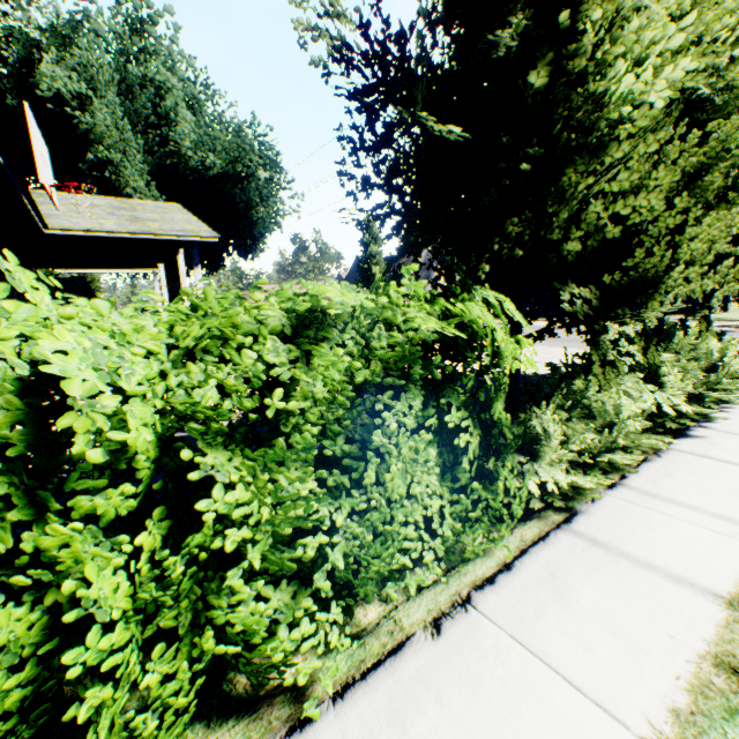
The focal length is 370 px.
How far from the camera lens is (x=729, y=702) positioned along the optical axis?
1893mm

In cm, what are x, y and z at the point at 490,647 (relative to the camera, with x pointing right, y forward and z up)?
(74, 227, -170)

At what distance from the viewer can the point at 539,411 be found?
3.92 meters

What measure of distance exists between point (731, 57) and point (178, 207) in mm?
17047

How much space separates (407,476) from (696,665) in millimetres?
1919

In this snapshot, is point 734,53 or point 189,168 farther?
point 189,168

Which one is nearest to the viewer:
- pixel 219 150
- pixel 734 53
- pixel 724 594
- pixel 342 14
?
pixel 724 594

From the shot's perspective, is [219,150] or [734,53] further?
[219,150]

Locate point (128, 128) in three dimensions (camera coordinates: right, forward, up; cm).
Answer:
(-1382, 2120, 1382)

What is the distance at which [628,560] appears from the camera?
292cm

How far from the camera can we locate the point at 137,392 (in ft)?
4.82

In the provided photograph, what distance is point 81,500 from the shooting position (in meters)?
1.37

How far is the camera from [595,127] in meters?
2.53

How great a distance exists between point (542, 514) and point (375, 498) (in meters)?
2.27

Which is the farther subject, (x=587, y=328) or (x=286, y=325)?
(x=587, y=328)

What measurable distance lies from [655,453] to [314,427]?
193 inches

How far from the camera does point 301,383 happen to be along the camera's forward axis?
1.80 m

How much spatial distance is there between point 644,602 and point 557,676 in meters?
0.96

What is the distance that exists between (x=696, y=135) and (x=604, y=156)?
3.51ft

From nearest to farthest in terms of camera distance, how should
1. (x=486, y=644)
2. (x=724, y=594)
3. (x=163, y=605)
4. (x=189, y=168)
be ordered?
(x=163, y=605), (x=486, y=644), (x=724, y=594), (x=189, y=168)

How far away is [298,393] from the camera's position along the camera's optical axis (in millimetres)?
2002

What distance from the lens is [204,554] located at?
169 cm

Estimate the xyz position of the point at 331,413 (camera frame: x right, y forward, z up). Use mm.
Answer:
(-211, 2076, -250)
